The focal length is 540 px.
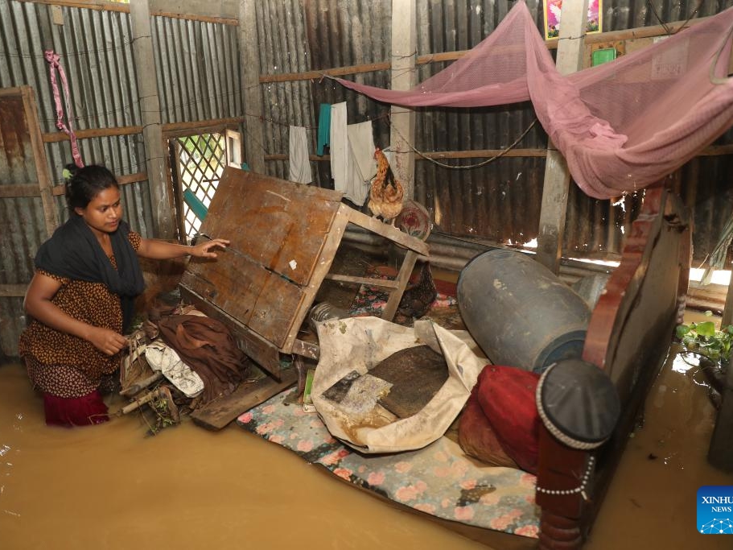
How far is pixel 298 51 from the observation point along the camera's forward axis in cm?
705

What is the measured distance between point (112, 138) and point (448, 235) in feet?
13.0

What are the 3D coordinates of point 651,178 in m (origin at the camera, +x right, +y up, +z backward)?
(1.78, 0.61, -3.46)

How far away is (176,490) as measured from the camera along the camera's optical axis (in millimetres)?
3222

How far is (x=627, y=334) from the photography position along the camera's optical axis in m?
2.66

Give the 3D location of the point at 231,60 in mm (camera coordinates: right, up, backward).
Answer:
(-1801, 2848, -7152)

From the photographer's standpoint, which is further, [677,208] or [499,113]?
[499,113]

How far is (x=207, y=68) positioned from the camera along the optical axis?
6.74 metres

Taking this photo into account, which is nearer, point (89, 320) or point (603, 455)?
point (603, 455)

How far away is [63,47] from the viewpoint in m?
5.07

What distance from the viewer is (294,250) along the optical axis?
3864 mm

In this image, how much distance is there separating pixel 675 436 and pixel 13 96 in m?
5.52

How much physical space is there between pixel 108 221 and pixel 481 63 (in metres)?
3.42

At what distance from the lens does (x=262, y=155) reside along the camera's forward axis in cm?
766

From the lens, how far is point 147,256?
164 inches

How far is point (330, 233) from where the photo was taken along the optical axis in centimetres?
372

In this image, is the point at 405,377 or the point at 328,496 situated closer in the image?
the point at 328,496

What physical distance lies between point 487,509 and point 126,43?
5581 millimetres

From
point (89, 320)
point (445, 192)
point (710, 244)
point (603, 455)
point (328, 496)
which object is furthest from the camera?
point (445, 192)

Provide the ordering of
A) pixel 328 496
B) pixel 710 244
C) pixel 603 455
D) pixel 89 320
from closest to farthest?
pixel 603 455 → pixel 328 496 → pixel 89 320 → pixel 710 244

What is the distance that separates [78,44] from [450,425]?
4.93 m

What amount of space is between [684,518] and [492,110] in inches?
172

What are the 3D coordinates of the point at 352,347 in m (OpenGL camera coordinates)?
(-0.10, -0.53, -3.95)
